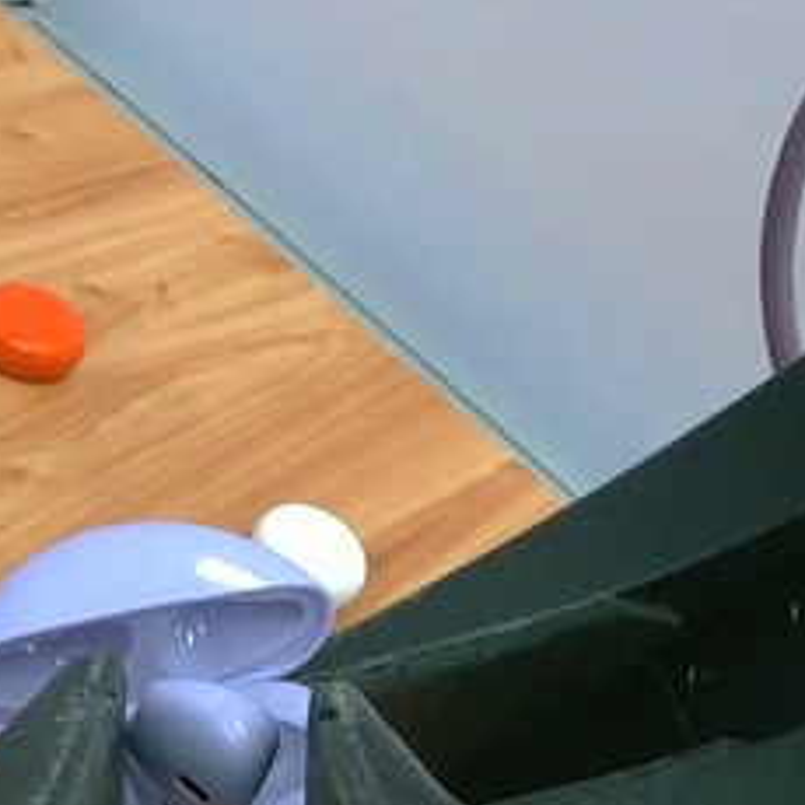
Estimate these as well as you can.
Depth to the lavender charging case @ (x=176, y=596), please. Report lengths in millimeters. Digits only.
152
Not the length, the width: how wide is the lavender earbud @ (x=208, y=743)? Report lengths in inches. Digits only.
0.6
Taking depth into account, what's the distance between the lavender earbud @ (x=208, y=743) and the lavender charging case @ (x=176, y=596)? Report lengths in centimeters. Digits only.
1.7
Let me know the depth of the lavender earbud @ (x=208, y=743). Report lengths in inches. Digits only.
5.8
